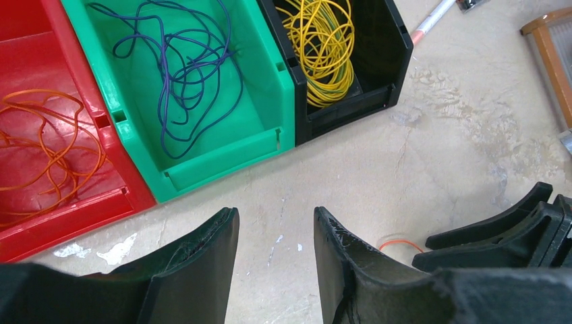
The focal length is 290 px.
Q: Should a rope on the pink-tipped marker at pixel (x=421, y=27) be pulled leftwards to centre it in the frame?
A: Yes.
Q: Rotating the image by a full turn, which half holds the pink-tipped marker at pixel (x=421, y=27), right or left?
A: Right.
